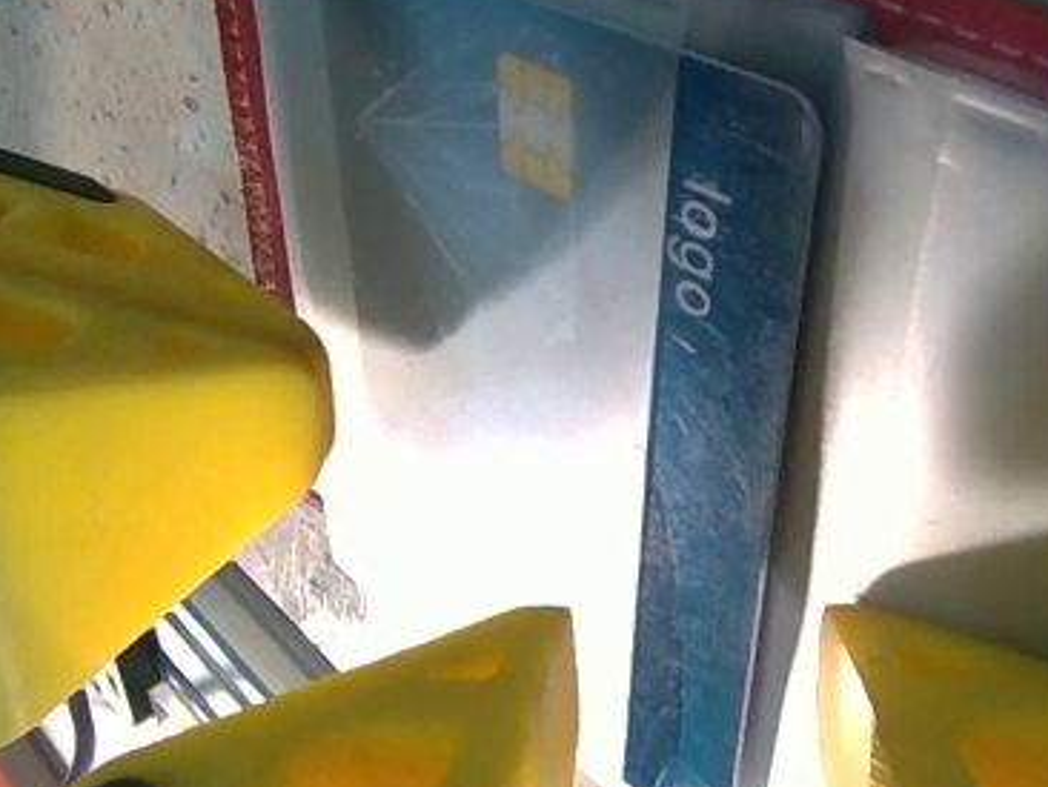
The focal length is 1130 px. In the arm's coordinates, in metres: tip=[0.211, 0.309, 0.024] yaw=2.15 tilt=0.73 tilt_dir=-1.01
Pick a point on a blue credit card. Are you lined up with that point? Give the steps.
Blue credit card: pixel (720, 407)
Where the gripper would land if lowered straight down: (746, 619)
Gap right in the image ≈ -0.004 m
Gap up in the image ≈ 0.020 m
Image right, in the arm's axes = (cos(yaw), sin(yaw)) = (cos(2.15), sin(2.15)) = (-0.547, 0.837)
Image up, in the arm's axes = (-sin(yaw), cos(yaw)) = (-0.837, -0.547)
Move = gap right · image right + gap up · image up = -0.004 · (-0.547, 0.837) + 0.020 · (-0.837, -0.547) = (-0.015, -0.014) m
Target = tip + move = (0.211, 0.309) + (-0.015, -0.014) = (0.196, 0.295) m
Length of the move = √((-0.015)² + (-0.014)²) = 0.021 m
Lined up (within 0.02 m)? 0.021 ≥ 0.02, so no
